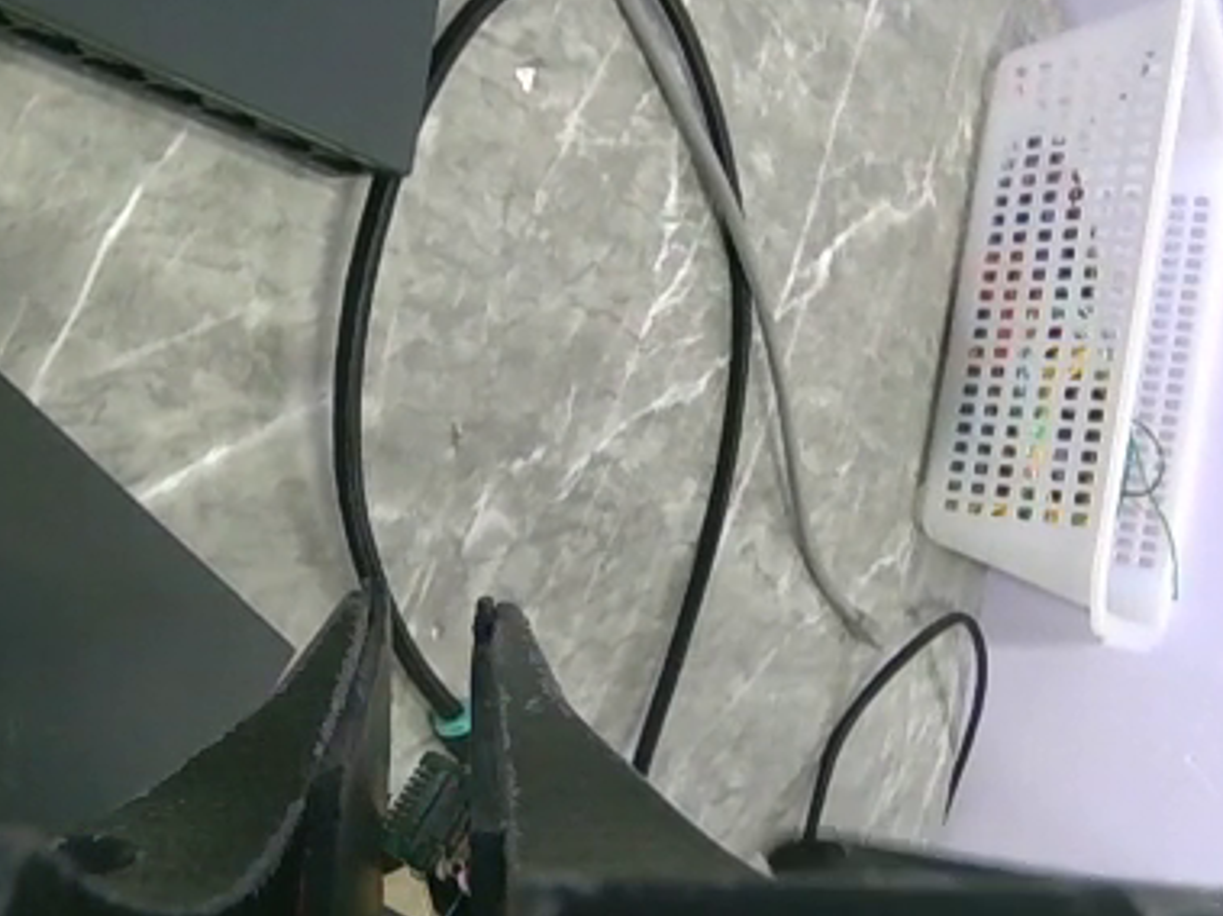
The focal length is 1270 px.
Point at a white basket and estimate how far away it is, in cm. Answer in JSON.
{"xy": [1101, 204], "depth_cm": 63.6}
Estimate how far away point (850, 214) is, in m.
0.564
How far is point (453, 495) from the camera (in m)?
0.354
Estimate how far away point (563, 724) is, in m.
0.103
